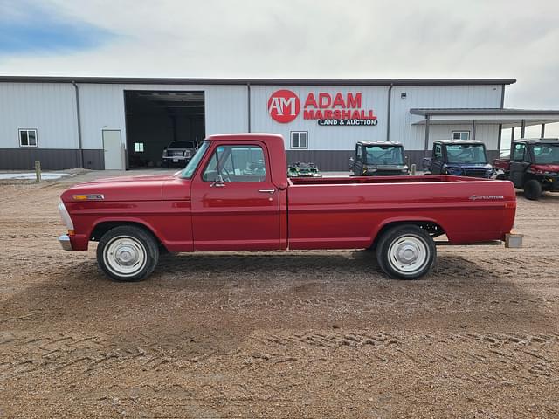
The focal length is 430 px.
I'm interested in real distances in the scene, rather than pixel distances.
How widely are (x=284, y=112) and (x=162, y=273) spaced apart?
817 inches

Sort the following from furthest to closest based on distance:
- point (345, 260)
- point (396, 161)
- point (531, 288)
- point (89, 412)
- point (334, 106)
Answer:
point (334, 106) → point (396, 161) → point (345, 260) → point (531, 288) → point (89, 412)

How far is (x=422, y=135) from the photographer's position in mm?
26219

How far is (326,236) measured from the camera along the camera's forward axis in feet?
18.7

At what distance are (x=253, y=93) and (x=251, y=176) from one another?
20943mm

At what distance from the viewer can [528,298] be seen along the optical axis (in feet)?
16.8

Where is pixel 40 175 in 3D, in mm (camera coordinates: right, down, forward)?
(-11582, -1673, 20891)

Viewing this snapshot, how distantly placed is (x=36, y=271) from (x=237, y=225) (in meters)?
3.06

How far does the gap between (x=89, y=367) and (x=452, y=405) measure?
284 centimetres

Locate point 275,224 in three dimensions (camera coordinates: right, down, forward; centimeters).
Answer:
(-5, 20, 563)

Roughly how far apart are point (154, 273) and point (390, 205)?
133 inches

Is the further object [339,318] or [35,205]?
[35,205]

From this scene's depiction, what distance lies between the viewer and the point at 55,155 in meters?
25.7

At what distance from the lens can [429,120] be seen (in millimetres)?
23875

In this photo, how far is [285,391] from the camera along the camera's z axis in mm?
3225

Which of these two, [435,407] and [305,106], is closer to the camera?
[435,407]

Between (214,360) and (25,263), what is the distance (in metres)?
4.48

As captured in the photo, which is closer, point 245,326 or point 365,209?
point 245,326

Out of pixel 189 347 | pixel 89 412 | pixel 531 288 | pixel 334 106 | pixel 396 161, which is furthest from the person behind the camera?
pixel 334 106

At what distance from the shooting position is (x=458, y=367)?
3557mm

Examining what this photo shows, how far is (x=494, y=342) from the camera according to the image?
3.99m

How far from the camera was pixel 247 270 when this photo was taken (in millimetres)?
6234

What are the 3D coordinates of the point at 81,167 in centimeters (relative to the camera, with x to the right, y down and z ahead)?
(-1186, -254, 2583)
